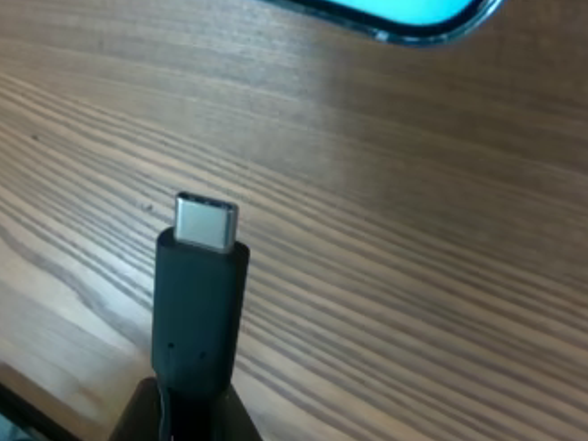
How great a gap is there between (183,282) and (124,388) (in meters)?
0.327

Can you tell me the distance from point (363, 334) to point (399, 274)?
0.037 meters

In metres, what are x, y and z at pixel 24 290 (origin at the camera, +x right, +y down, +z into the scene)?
(-0.195, 0.051, 0.396)

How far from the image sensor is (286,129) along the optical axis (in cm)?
30.5

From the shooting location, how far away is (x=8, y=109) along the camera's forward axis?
377 millimetres

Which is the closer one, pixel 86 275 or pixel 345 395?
pixel 345 395

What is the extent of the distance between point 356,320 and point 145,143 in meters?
0.156

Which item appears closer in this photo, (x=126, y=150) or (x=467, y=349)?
(x=467, y=349)

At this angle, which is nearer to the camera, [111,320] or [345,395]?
[345,395]

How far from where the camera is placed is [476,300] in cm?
28.5

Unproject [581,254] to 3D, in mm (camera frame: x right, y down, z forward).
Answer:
(117, 14, 267)

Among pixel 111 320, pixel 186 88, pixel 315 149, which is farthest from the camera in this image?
pixel 111 320

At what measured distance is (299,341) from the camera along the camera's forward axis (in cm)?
32.1

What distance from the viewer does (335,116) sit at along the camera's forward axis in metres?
0.294

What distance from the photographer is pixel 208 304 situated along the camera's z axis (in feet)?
0.263

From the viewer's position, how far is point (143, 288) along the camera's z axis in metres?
0.354

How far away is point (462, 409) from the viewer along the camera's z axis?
296 mm

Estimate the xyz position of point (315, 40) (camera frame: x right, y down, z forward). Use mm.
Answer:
(10, -90, 292)

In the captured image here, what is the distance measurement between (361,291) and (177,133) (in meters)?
0.134

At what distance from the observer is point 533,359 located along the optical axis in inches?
11.05

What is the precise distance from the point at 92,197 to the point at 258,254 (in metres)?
0.121

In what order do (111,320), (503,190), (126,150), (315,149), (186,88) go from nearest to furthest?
(503,190)
(315,149)
(186,88)
(126,150)
(111,320)

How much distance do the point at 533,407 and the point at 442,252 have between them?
7.8cm
